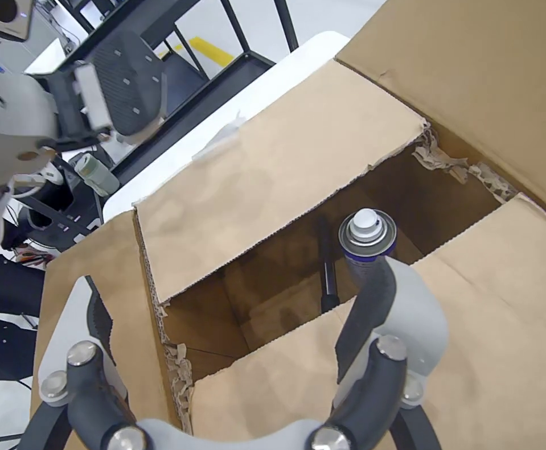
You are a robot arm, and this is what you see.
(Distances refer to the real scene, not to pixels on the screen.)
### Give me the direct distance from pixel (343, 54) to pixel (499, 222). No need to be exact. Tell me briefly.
The distance separating pixel (343, 54) and pixel (499, 222) is roughly 18 cm.

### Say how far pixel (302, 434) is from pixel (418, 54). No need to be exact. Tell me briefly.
distance from pixel (302, 434) to pixel (418, 54) is roughly 24 cm

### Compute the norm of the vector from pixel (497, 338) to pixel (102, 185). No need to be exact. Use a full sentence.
Measured in 3D, the distance from pixel (497, 338) to pixel (102, 185) is 98 cm.

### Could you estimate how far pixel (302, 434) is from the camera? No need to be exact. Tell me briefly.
The z-distance from the camera to pixel (302, 434) is 6 cm.

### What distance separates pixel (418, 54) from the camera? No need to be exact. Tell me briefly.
Along the camera's viewing axis, pixel (418, 54) is 20 cm out.

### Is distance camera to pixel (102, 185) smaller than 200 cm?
yes

